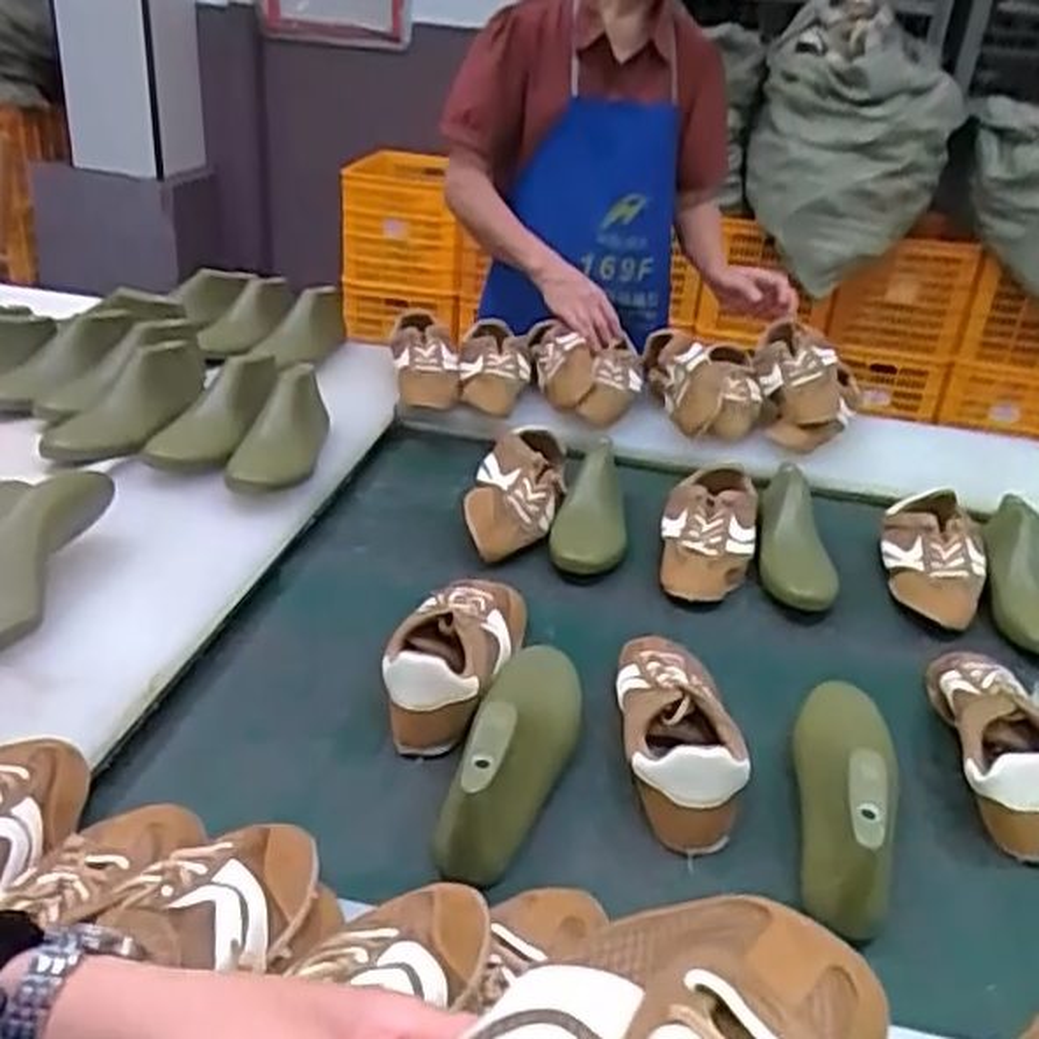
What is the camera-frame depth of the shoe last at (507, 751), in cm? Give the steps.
Edge pixels: (562, 651), (447, 880)
True size parallel to the image plane ≈ 20.9 cm
Size in the image = √((562 - 447)² + (880 - 651)²) = 256 px
Focal length ≈ 990 px
Distance from the camera = focal length × true size / size in the image = 990 × 20.9 / 256 = 80.8 cm
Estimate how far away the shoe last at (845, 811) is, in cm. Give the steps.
Edge pixels: (844, 680), (844, 938)
True size parallel to the image plane ≈ 20.8 cm
Size in the image = 938 - 680 = 258 px
Distance from the camera = focal length × true size / size in the image = 990 × 20.8 / 258 = 79.8 cm
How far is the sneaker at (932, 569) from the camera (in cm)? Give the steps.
Edge pixels: (946, 488), (947, 631)
True size parallel to the image plane ≈ 16.9 cm
Size in the image = √((947 - 946)² + (631 - 488)²) = 143 px
Distance from the camera = focal length × true size / size in the image = 990 × 16.9 / 143 = 117.0 cm
